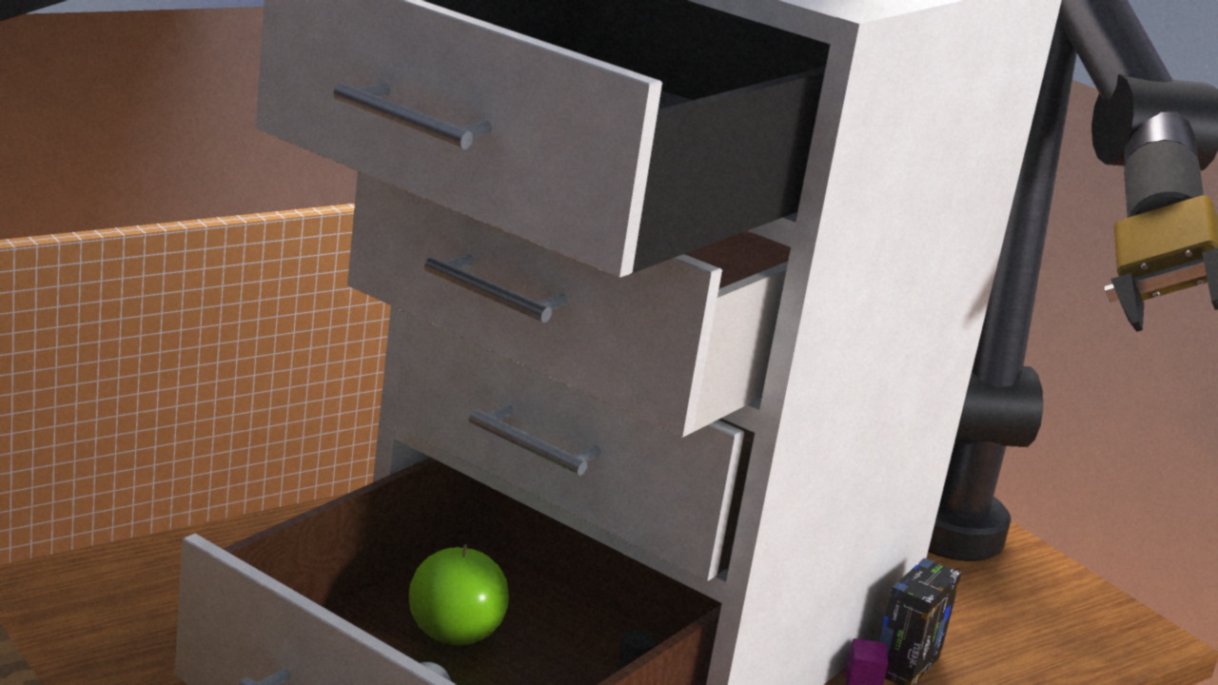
Estimate depth: the block located at x=866, y=663.
A. 2.98 meters
B. 1.48 meters
C. 0.74 meters
D. 0.37 meters
B
Determine the distance from the box located at x=918, y=620 to the block located at x=866, y=663.
A. 0.18 meters
B. 0.34 meters
C. 0.10 meters
D. 0.05 meters
D
Which is nearest the camera out of the spot at pixel x=354, y=483 and the box located at x=918, y=620?
A. the box located at x=918, y=620
B. the spot at pixel x=354, y=483
A
